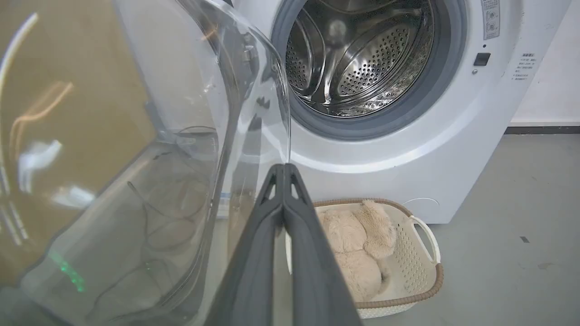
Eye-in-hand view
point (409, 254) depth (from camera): 0.50 meters
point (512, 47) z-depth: 0.35 meters
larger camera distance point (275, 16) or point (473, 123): point (473, 123)
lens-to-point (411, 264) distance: 0.49 meters
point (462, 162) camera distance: 0.49 meters
